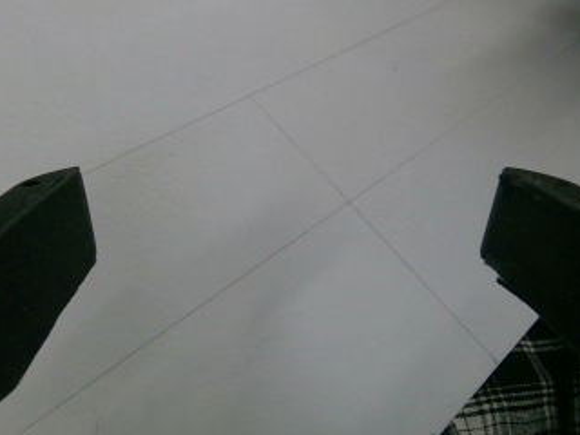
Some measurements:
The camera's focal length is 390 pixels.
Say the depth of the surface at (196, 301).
About 18.1 centimeters.
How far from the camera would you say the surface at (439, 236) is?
About 22.6 centimeters.
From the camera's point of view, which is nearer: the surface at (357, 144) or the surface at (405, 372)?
The surface at (405, 372).
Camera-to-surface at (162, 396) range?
About 15.9 centimeters.
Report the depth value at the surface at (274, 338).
About 18.0 centimeters.
